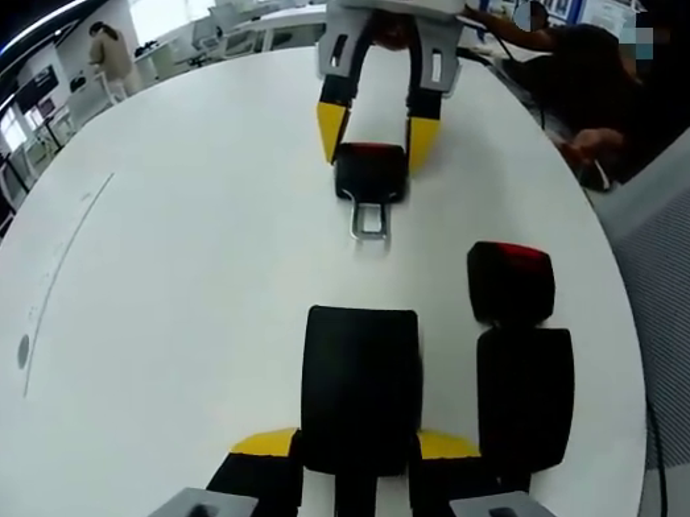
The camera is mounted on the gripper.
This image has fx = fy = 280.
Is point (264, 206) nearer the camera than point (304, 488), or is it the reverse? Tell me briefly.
Going with point (304, 488).
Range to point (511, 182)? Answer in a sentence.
It's roughly 21.8 cm from the lens.
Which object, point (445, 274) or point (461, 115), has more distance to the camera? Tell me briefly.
Farther: point (461, 115)
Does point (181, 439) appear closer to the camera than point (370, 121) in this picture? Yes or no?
yes
